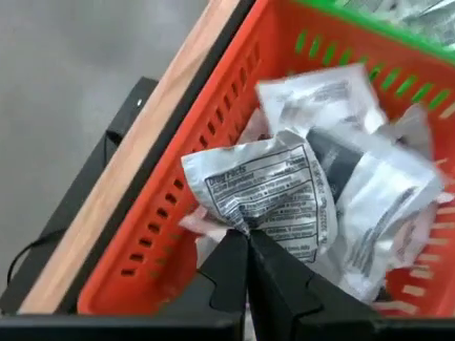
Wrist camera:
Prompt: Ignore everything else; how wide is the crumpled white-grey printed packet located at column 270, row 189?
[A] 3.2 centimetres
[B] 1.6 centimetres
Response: A

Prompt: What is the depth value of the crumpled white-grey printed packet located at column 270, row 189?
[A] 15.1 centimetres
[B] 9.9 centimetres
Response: B

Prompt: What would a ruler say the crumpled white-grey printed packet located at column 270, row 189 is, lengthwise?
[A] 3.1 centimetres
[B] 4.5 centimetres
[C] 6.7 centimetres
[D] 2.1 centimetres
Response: B

